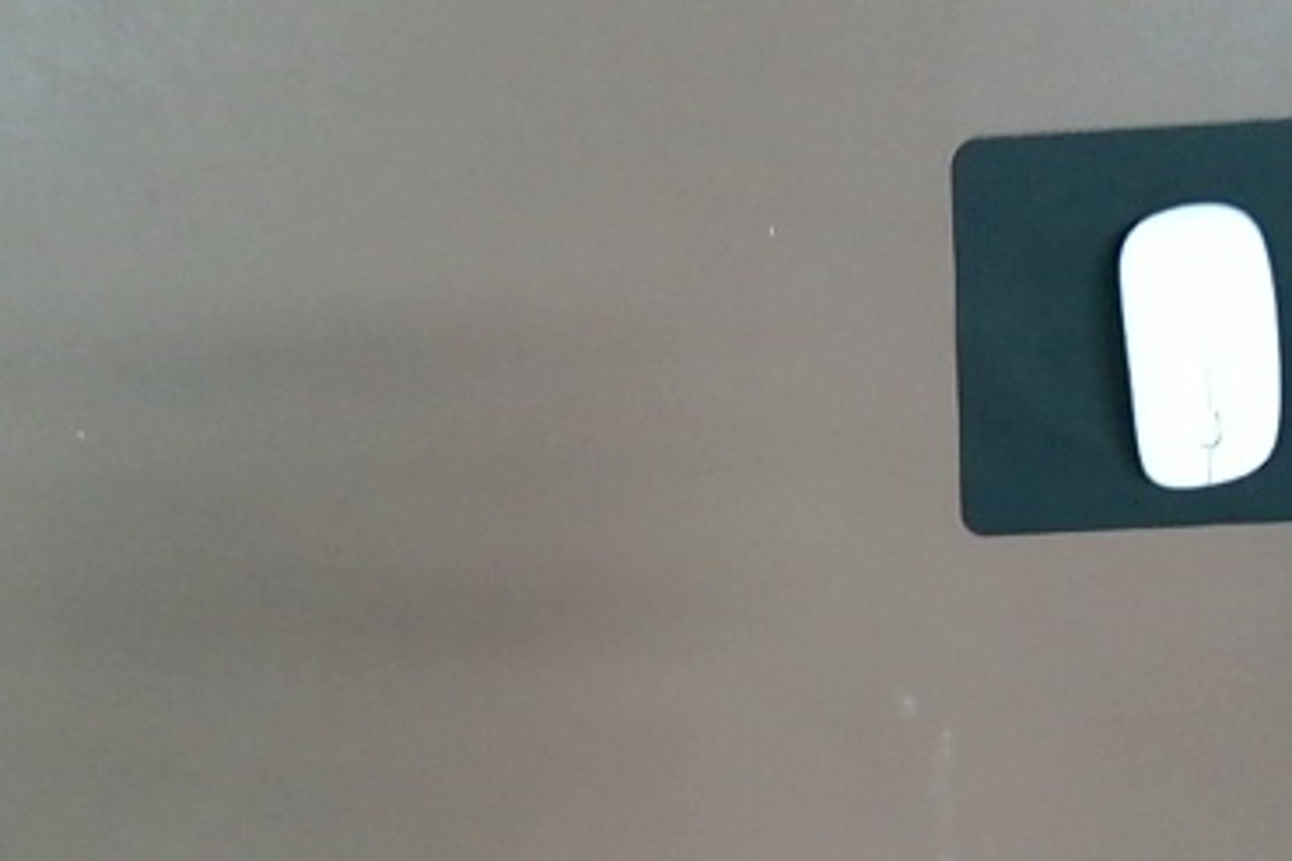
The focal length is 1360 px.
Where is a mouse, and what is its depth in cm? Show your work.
Location: (1192, 260)
Edges: (1189, 204), (1215, 486)
Size in the image = sqrt((1215 - 1189)^2 + (486 - 204)^2) = 283 px
Real size: about 11.1 cm
Distance = focal length * real size / size in the image = 1360 * 11.1 / 283 = 53.3 cm
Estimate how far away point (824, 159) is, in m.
0.527
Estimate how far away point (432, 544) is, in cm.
58.7
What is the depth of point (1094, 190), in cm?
52.7
